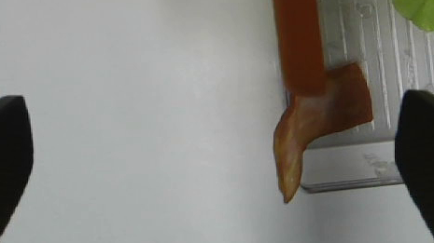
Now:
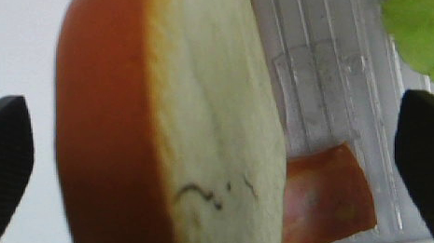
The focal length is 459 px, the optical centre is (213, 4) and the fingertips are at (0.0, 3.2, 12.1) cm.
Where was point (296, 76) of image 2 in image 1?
[327, 16]
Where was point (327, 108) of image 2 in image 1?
[345, 39]
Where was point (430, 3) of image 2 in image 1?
out of view
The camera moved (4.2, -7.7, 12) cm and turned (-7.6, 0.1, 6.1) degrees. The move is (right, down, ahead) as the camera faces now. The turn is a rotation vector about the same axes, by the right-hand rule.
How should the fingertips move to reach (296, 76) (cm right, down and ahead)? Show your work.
Same point in image 1: (327, 16)
Lens distortion: small
With the camera's turn undone = (327, 16) rotated by (7.6, -0.1, -6.1) degrees = (324, -57)
Disparity in y = -57 - 76 = -133 px
Pixels from centre = -57 - 4 = -61 px
Depth = (focal length * move down - pixels from centre * move ahead) / disparity = (459 * (-7.7) - (-61) * 12) / (-133) = (-3534.3 - (-732)) / (-133) = -2802.3 / (-133) = 21.1 cm
Right of the camera = (x - centre x) * depth / focal length = (296 - 213) * 21.1 / 459 = 3.8 cm
Down from the camera = (y - centre y) * depth / focal length = (76 - 4) * 21.1 / 459 = 3.3 cm
Offset = (right, down, depth) - fingertips = (3.8, 3.3, 21.1) - (0.0, 3.2, 12.1) = (3.8, 0.1, 9.0) cm
Between the fingers? no
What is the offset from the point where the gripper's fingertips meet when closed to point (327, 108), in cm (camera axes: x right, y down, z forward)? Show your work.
Same point in image 1: (345, 39)
Lens distortion: small
With the camera's turn undone = (345, 39) rotated by (7.6, -0.1, -6.1) degrees = (344, -36)
Disparity in y = -36 - 108 = -144 px
Pixels from centre = -36 - 4 = -40 px
Depth = (focal length * move down - pixels from centre * move ahead) / disparity = (459 * (-7.7) - (-40) * 12) / (-144) = (-3534.3 - (-480)) / (-144) = -3054.3 / (-144) = 21.2 cm
Right of the camera = (x - centre x) * depth / focal length = (327 - 213) * 21.2 / 459 = 5.3 cm
Down from the camera = (y - centre y) * depth / focal length = (108 - 4) * 21.2 / 459 = 4.8 cm
Offset = (right, down, depth) - fingertips = (5.3, 4.8, 21.2) - (0.0, 3.2, 12.1) = (5.3, 1.6, 9.1) cm
Between the fingers? no
